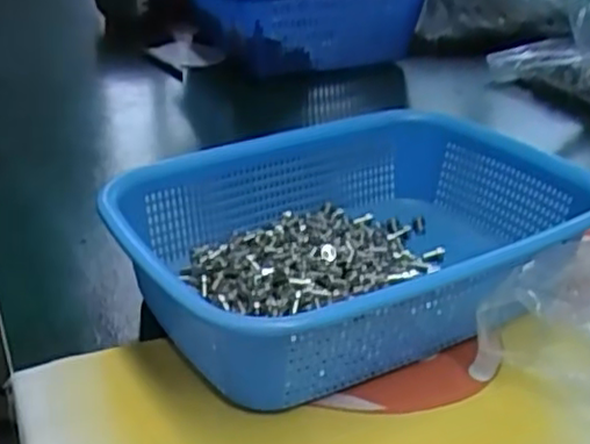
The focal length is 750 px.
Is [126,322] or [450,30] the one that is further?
[450,30]

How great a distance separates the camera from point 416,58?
96.1 centimetres

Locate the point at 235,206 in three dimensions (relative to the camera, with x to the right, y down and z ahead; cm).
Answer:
(-4.3, -1.1, 54.0)

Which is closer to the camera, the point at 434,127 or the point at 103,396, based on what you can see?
the point at 103,396

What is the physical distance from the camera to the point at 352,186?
569 millimetres

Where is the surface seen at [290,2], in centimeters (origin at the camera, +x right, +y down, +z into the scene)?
(-0.5, -22.8, 80.3)

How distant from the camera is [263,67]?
34.92 inches

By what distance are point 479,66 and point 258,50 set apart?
249mm

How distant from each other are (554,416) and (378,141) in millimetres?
251

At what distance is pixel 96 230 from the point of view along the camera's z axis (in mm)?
565

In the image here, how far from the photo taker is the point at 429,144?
57.1 centimetres

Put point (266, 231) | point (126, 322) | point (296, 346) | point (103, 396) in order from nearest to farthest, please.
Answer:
1. point (296, 346)
2. point (103, 396)
3. point (126, 322)
4. point (266, 231)

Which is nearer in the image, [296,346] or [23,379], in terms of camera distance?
[296,346]

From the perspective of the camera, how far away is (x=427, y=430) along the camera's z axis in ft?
1.246

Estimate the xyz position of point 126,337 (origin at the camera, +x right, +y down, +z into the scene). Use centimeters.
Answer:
(-10.5, 7.2, 46.1)

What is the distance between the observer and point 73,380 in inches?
16.35

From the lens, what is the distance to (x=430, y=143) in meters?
0.570

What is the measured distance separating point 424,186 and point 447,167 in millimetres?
26

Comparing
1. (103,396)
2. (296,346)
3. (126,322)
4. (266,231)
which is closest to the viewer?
(296,346)

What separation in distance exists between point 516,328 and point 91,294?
0.903 feet

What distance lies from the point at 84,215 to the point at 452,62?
1.741ft

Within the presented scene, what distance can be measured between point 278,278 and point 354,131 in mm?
152

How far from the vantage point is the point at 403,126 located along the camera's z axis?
566mm
